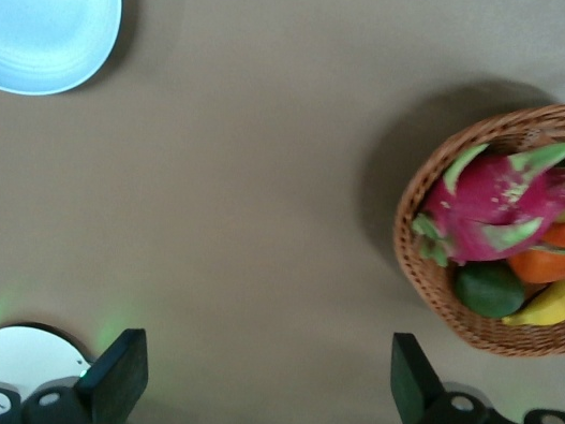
Q: Distance between end-effector fingertips and the pink dragon fruit at 491,207? (Unit: inches)
A: Approx. 9.4 in.
Q: how far r the fingers from the basket at 522,130
(Unit: inches)
A: Approx. 11.2 in.
Q: how much to move the arm left or right and up or down so it lines up with the light blue plate at 27,35
(Unit: inches)
A: Left: 9.0 in, up: 7.4 in.
Q: From the tips of the fingers, how far forward along the approach axis is the light blue plate at 27,35? (Unit: inches)
A: Approx. 8.6 in.
